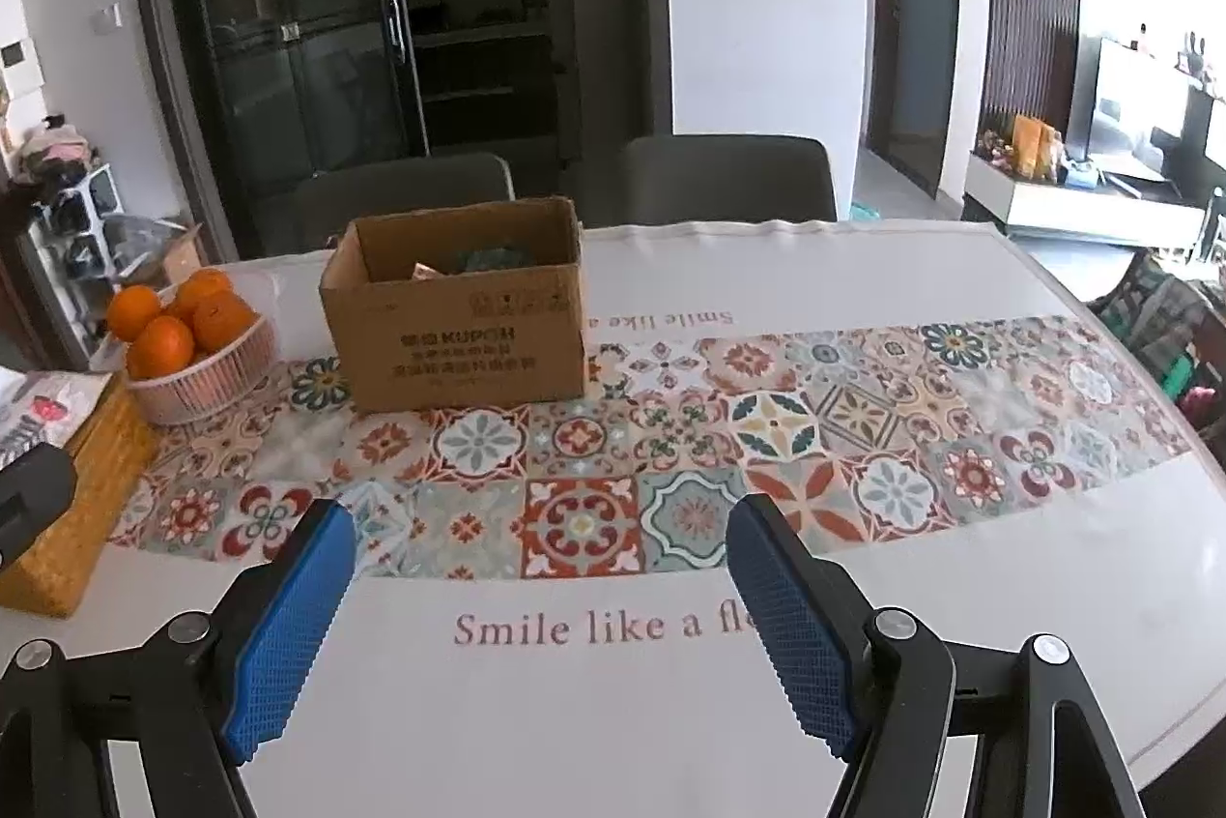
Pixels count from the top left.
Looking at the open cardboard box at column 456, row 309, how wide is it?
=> 23.1 cm
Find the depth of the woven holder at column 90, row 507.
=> 44.0 cm
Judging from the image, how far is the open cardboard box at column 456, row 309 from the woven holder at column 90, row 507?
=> 41.3 cm
